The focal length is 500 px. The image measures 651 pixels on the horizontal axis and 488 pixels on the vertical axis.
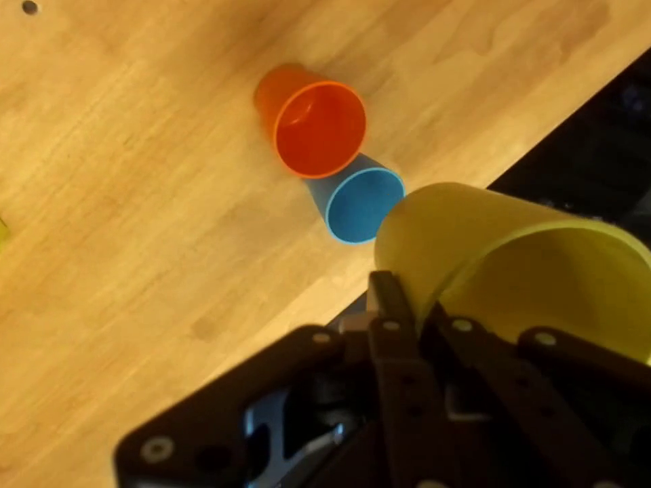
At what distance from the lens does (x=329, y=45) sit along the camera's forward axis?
42.8 centimetres

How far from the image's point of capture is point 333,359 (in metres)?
0.118

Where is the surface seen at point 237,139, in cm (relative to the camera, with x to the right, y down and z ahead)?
(-7.9, -9.3, 44.1)

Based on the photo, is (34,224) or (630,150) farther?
(630,150)

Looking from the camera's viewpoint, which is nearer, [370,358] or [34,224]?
[370,358]

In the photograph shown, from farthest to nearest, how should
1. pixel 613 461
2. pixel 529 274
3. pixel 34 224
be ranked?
pixel 34 224, pixel 529 274, pixel 613 461

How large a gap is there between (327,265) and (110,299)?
23.5cm

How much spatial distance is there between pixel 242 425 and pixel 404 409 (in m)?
0.030

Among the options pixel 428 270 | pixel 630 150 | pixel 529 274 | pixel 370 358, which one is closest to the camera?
pixel 370 358

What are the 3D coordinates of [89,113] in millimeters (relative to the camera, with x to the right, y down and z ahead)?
(-183, -102, 380)

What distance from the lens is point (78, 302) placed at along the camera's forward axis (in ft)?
1.540

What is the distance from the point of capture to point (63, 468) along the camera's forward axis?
0.592 m

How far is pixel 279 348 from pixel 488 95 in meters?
0.483

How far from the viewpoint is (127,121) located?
39.5 centimetres

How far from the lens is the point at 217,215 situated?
478 millimetres

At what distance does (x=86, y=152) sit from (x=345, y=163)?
0.209 meters

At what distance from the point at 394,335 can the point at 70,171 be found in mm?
364

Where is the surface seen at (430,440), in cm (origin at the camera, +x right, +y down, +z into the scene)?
(1.7, 3.1, 8.0)

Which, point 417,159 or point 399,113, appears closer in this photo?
point 399,113

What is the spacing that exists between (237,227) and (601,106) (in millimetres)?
1293

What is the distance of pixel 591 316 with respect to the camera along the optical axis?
179 millimetres

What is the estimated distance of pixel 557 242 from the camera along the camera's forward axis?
7.60 inches

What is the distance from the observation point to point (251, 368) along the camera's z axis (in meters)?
0.107
